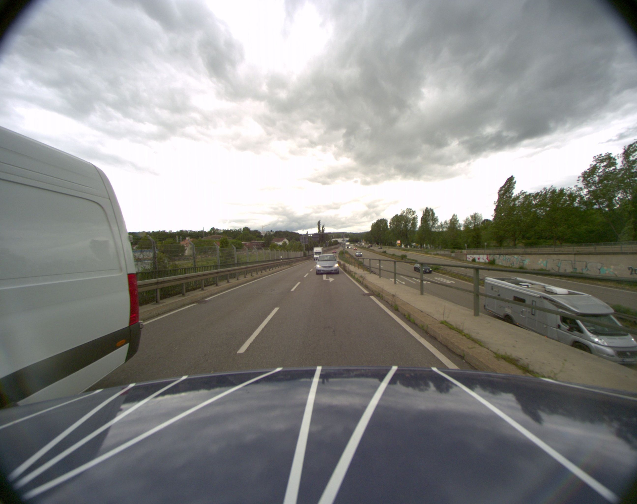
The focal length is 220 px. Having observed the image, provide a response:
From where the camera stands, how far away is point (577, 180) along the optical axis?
133 feet

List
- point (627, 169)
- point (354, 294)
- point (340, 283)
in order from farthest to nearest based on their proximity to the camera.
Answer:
1. point (627, 169)
2. point (340, 283)
3. point (354, 294)

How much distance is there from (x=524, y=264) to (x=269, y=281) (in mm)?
45720

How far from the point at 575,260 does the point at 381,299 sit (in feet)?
133

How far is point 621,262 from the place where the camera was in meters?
25.8

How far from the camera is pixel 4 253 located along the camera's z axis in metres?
1.60

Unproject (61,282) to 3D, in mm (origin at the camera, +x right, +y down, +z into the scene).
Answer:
(-2209, 239, 1915)

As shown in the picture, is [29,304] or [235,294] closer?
[29,304]

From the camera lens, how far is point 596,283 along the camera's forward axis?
26.5 m

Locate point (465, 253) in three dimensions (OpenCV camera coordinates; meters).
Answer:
(36.24, -0.25, 55.45)

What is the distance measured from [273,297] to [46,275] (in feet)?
23.8

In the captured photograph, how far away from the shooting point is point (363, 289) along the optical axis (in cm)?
1015

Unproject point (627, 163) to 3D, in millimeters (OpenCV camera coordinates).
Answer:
(51726, -15252, 37639)

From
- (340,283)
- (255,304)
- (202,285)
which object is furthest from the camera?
(340,283)

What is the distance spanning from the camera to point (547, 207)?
138 ft

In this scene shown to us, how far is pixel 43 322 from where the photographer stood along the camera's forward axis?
1.75 metres

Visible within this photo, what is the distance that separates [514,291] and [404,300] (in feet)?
41.3

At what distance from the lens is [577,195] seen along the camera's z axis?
39.3 m

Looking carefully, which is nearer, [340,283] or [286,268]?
[340,283]

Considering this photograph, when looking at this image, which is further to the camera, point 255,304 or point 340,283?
point 340,283

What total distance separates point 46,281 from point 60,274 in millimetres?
109

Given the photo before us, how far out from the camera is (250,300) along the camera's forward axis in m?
8.58

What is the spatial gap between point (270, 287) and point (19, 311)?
34.1 feet
